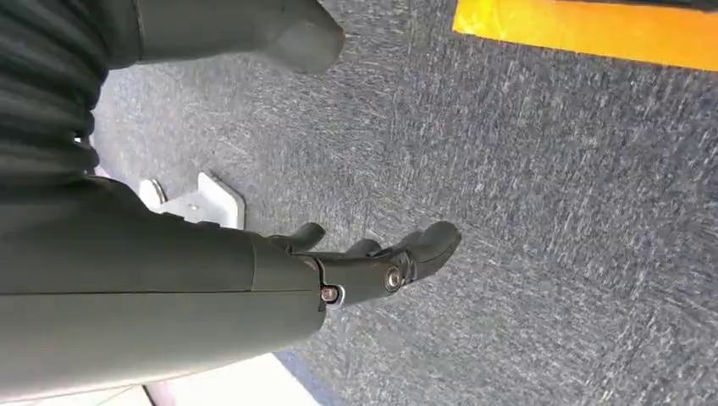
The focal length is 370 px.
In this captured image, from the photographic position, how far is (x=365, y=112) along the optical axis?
79.1 cm

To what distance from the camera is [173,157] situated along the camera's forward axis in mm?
1626

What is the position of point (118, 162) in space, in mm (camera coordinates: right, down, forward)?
(-1521, -271, 2297)

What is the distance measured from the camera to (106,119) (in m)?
2.282

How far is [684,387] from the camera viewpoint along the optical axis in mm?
502

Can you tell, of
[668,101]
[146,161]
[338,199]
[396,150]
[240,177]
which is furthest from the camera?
[146,161]

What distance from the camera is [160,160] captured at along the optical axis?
5.734 ft

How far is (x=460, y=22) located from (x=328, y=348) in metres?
0.918

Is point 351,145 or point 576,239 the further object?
point 351,145

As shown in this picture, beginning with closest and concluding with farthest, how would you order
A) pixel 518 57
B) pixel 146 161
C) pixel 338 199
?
pixel 518 57, pixel 338 199, pixel 146 161

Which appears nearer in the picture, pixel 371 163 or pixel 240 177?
pixel 371 163

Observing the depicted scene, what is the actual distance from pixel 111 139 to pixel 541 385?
2628mm

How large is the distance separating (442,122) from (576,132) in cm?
22.2

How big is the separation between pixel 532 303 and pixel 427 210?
0.252m

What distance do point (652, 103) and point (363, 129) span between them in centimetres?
50.2

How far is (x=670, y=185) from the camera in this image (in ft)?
1.516

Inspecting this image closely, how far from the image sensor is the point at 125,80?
6.100 ft

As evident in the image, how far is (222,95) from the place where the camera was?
1.206 m

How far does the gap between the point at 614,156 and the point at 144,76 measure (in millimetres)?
1843

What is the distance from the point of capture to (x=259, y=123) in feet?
3.568

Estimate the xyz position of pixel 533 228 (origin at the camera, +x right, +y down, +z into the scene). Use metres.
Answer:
(0.283, 0.038, 0.593)

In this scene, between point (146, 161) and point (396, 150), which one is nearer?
point (396, 150)

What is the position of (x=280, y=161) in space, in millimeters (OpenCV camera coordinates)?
(-227, -128, 1052)
